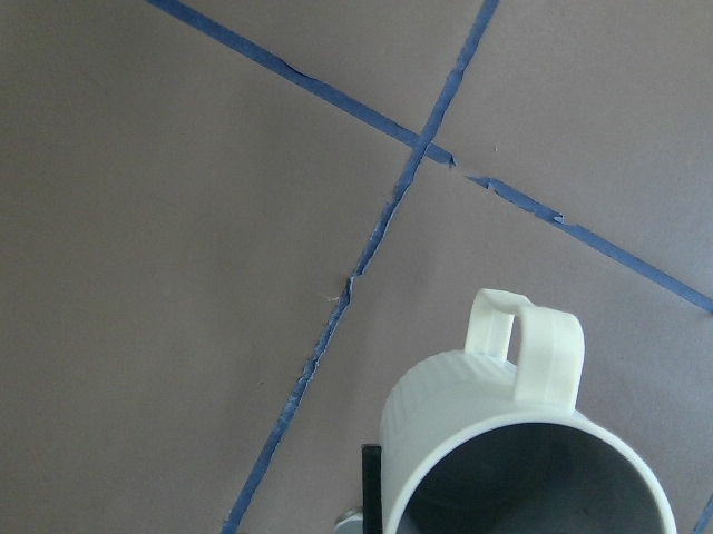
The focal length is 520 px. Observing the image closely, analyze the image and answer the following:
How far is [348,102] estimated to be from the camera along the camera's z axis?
1.154 feet

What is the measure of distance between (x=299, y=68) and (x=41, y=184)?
0.179 meters

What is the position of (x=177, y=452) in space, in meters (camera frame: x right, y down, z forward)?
(-0.127, 0.130, 0.368)

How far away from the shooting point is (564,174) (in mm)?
389

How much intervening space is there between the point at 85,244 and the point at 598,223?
0.370 meters

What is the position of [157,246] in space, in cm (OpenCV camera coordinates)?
(-13.2, -1.6, 34.4)

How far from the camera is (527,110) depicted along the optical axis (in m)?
0.376

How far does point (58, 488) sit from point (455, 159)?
1.183 feet

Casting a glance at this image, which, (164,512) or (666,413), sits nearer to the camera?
(164,512)

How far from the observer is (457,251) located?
0.383 meters

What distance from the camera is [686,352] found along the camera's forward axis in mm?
436

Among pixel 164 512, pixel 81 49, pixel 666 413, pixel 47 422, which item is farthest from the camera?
pixel 666 413

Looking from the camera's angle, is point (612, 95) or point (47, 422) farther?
point (612, 95)

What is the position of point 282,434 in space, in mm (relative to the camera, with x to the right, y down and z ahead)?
(-55, 121, 380)

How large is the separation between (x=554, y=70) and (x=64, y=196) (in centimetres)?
34.6

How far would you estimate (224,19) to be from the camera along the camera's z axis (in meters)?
0.330

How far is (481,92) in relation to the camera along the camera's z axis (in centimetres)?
36.8

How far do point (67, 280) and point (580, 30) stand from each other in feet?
1.299

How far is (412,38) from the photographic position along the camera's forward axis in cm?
35.3

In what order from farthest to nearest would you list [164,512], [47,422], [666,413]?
[666,413]
[164,512]
[47,422]

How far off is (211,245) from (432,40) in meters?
0.206

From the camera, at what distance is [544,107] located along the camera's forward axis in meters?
0.378

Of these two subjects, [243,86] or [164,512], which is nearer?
[243,86]
